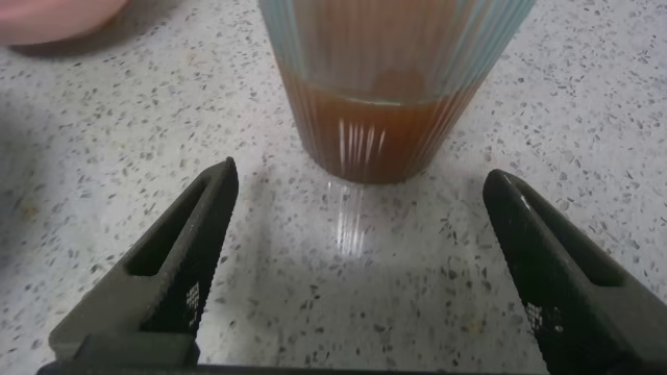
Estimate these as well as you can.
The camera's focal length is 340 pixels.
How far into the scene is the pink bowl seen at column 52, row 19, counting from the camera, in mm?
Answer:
I'd estimate 157 millimetres.
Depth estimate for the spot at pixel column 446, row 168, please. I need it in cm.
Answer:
The camera is 15.5 centimetres from the spot at pixel column 446, row 168.
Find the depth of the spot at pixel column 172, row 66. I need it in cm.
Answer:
I'd say 18.4 centimetres.
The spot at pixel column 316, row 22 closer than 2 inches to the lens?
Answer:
No.
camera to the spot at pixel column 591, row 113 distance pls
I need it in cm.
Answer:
That's 16.7 centimetres.
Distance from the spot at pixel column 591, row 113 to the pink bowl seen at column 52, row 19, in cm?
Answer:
My estimate is 26.4 centimetres.
